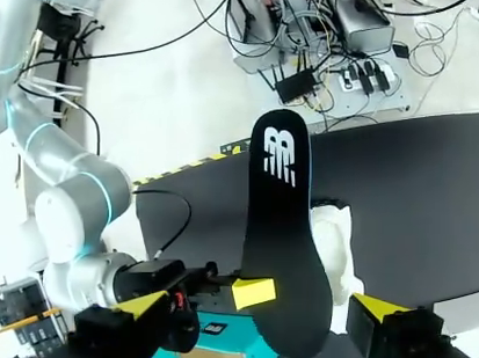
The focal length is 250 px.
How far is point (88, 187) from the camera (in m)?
0.277
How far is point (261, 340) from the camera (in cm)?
51.4
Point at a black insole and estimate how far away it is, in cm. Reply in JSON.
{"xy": [280, 251], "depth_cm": 22.6}
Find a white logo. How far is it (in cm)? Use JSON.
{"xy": [277, 141], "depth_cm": 22.5}
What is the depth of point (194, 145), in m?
1.515
